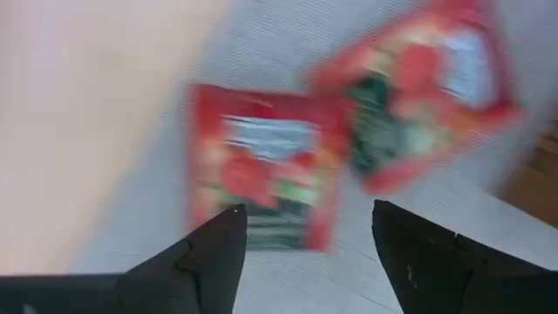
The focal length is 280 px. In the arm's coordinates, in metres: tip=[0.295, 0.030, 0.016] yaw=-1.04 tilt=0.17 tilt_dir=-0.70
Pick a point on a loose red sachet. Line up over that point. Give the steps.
Loose red sachet: at (261, 178)
Spot straight below the gripper: (297, 190)
Offset right in the picture: about -0.016 m
Offset up in the picture: about 0.007 m
Picture right, in the arm's axes = (cos(yaw), sin(yaw)) = (cos(-1.04), sin(-1.04)) = (0.506, -0.862)
Picture up, in the arm's axes = (-sin(yaw), cos(yaw)) = (0.862, 0.506)
Move = offset right * picture right + offset up * picture up = -0.016 * (0.506, -0.862) + 0.007 * (0.862, 0.506) = (-0.002, 0.017) m
Target = tip + move = (0.295, 0.030) + (-0.002, 0.017) = (0.293, 0.047) m
Length of the move = sqrt((-0.002)^2 + 0.017^2) = 0.017 m
Lined up before moving (within 0.02 m)? 0.017 < 0.02, so yes
